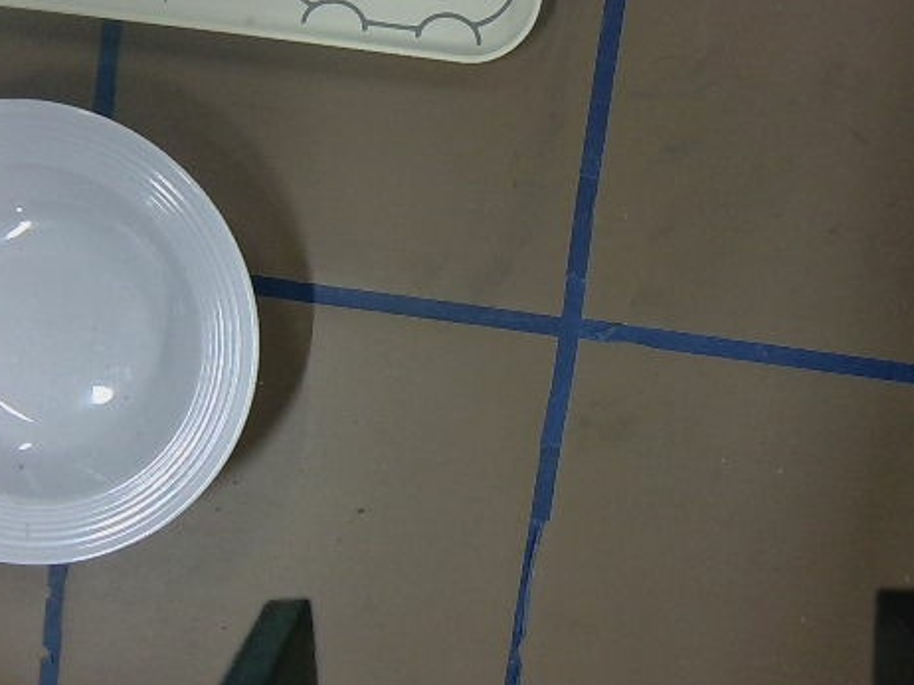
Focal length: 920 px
how much do we translate the arm in the plane perpendicular to the gripper's axis to target the empty round white plate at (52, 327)
A. right: 24.8 cm, up: 0.2 cm
B. left: 24.8 cm, up: 0.2 cm
B.
Approach-axis distance from fingertips to the empty round white plate, please.
A. 30.3 cm
B. 15.5 cm
C. 8.0 cm
A.
